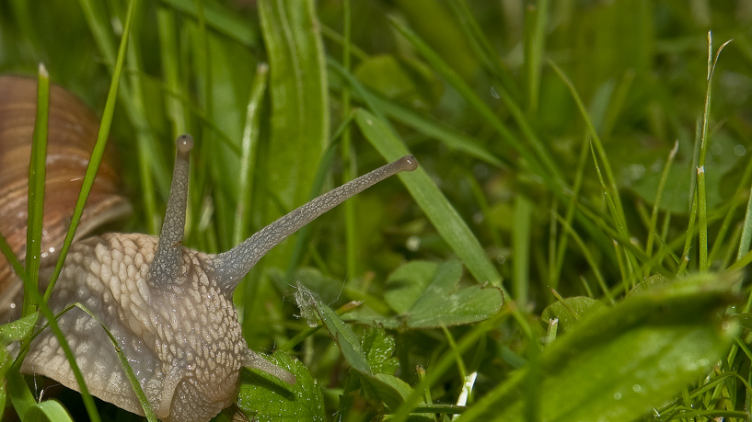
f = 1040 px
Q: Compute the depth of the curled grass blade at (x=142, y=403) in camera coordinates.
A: about 0.119 metres
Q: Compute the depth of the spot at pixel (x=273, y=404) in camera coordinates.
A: about 0.120 metres
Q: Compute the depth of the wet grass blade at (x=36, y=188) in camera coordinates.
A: about 0.122 metres
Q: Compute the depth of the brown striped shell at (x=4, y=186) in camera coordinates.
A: about 0.155 metres
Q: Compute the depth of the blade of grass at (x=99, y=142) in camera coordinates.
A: about 0.126 metres
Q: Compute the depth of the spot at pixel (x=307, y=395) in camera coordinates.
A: about 0.120 metres
